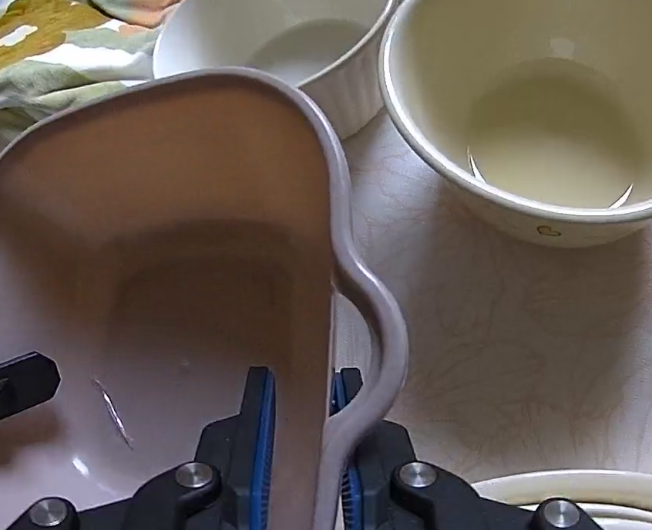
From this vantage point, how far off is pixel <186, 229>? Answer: 0.168 metres
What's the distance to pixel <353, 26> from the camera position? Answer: 0.212 metres
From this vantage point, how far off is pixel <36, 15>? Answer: 0.615 metres
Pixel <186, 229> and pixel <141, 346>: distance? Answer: 0.048 metres
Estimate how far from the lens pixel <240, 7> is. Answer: 0.212 metres
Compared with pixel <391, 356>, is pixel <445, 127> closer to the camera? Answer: nope
